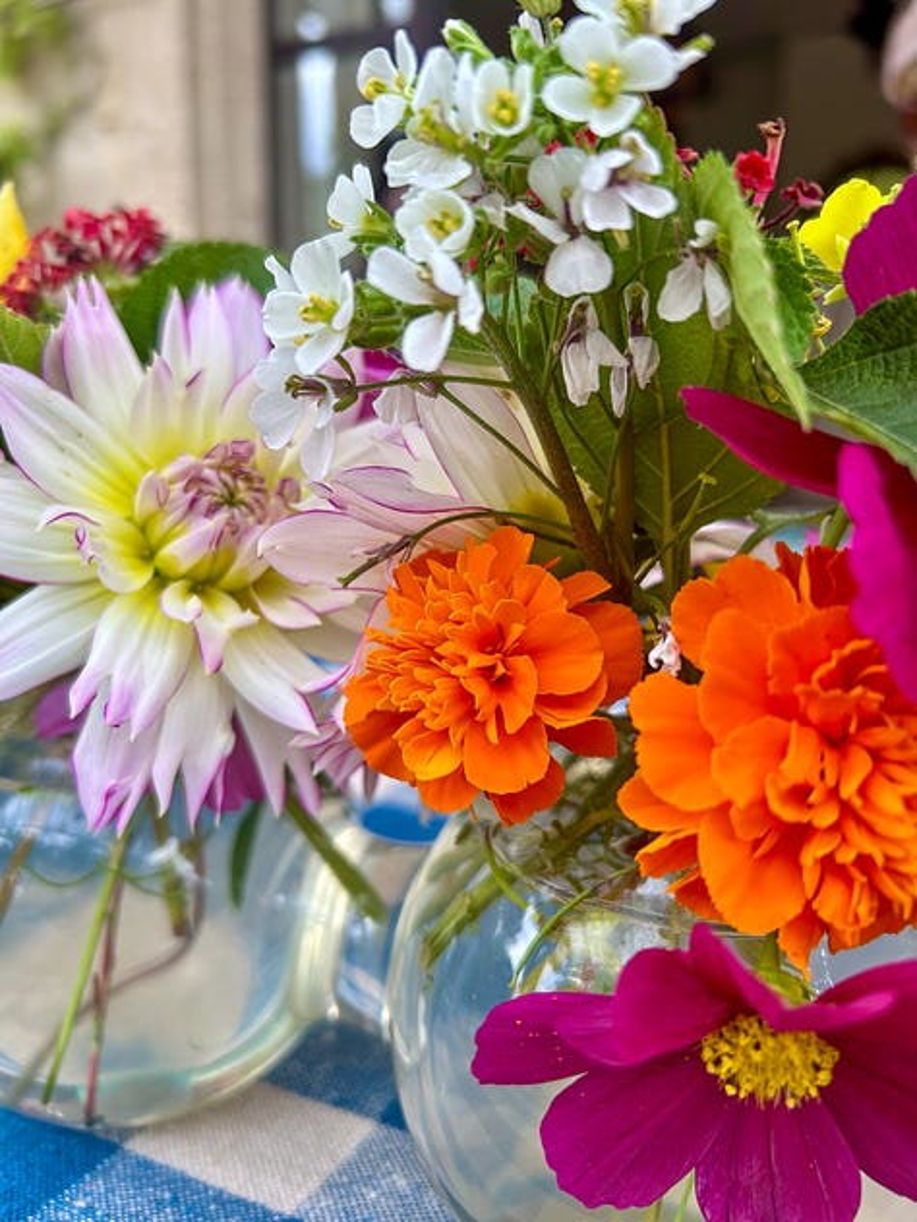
Measure the green stem located at (86, 963) to the white flower located at (563, 225), straight line. Reply in plain English.
Answer:
24 cm
What's the distance between the orange marigold located at (492, 677) and the round glass vase located at (492, 960)? Reply in plain English.
Answer:
Looks like 8 cm.
In the real world, how long is the white flower located at (563, 225)? Reply in plain English.
Answer:
I'd say 2 cm.
